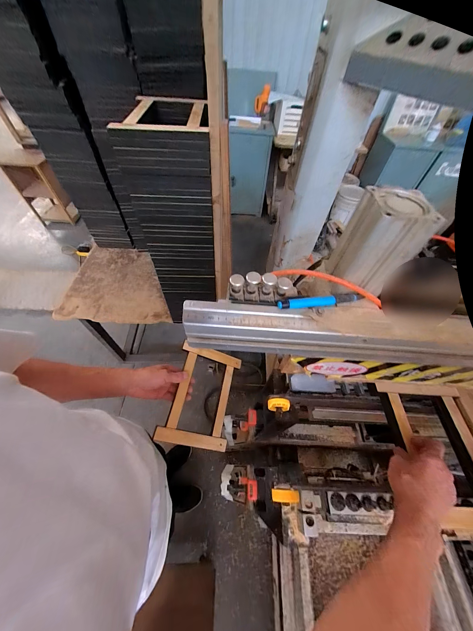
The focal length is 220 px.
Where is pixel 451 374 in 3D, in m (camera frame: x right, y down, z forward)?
(0.382, 0.104, 0.387)

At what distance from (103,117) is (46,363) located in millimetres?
906

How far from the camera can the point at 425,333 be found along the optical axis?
0.288 meters

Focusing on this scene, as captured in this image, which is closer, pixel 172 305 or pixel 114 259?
pixel 172 305

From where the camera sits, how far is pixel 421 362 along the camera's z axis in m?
0.356

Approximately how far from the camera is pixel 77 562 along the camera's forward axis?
172 mm

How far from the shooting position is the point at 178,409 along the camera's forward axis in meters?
0.517

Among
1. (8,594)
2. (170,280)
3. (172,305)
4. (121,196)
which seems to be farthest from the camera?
(121,196)

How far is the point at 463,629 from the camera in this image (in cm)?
78.9

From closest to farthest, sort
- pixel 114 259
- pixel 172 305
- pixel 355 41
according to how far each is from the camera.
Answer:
1. pixel 355 41
2. pixel 172 305
3. pixel 114 259

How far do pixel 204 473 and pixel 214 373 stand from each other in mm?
559

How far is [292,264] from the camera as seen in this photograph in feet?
3.175

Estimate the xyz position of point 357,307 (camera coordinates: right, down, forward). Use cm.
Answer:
(16.7, -1.1, 30.1)

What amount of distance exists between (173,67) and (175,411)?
0.973 metres

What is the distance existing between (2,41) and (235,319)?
3.598 ft

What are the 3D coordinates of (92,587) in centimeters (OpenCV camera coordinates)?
(-11.6, 21.9, 17.6)

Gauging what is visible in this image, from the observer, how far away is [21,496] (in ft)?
0.527

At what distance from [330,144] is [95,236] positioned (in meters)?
1.223

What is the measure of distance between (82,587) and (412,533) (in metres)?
0.369

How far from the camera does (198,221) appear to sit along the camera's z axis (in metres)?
0.552

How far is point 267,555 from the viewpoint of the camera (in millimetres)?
1052

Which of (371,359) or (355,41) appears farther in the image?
(355,41)

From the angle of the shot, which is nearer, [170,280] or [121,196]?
[170,280]
